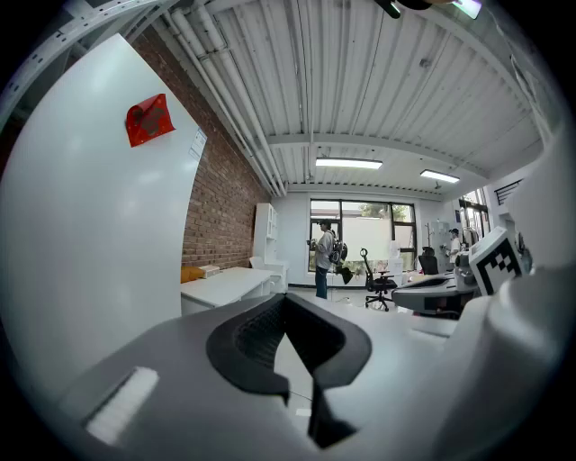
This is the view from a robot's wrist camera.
> The spot at <386, 122> is how far from the camera?
1.45 m.
> The spot at <333, 196> is how far from the camera?
3.88 m.
> The spot at <400, 266> is how far from the camera?
2.80 m.
> The spot at <345, 287> is how far from the camera?
3.32 m.
> The spot at <381, 200> is how far from the camera?
3.67 m.
> The spot at <283, 104> is how far from the camera?
1.47 m.
> I need the actual distance from the spot at <345, 287> to the spot at <332, 126>, not the on-screen one.
3.66 m.
> Is the spot at <332, 126> in excess of 1 m from the lens? True or false?
True.
